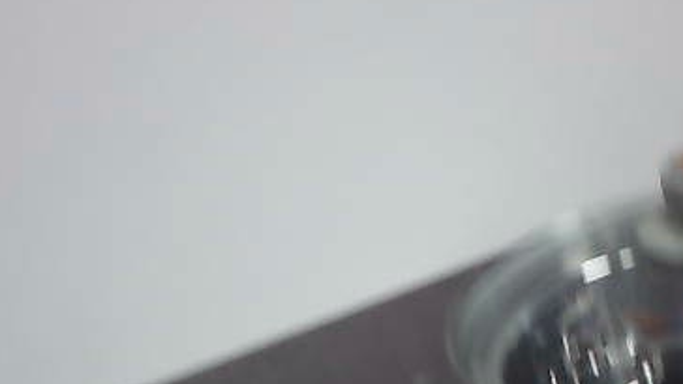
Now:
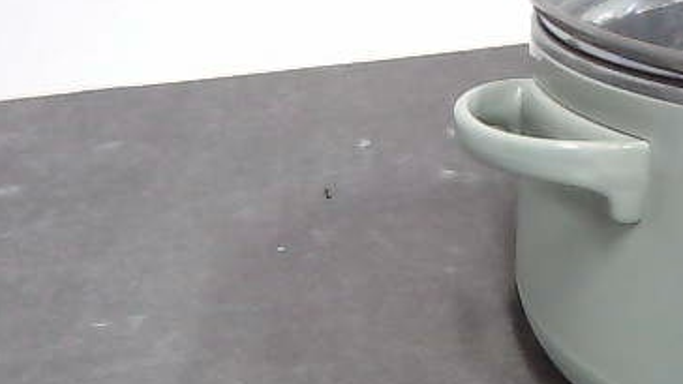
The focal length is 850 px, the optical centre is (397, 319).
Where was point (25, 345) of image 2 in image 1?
out of view
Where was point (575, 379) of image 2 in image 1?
out of view
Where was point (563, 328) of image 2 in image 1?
out of view
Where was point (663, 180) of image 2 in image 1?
out of view
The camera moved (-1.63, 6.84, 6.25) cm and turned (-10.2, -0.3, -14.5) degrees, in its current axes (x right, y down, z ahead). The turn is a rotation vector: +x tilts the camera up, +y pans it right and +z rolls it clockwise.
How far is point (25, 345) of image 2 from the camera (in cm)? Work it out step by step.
Match in image 1: out of view, so can't triangulate
Estimated depth: about 39.7 cm
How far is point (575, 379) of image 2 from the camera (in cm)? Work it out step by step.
Match in image 1: out of view, so can't triangulate
Estimated depth: about 30.9 cm
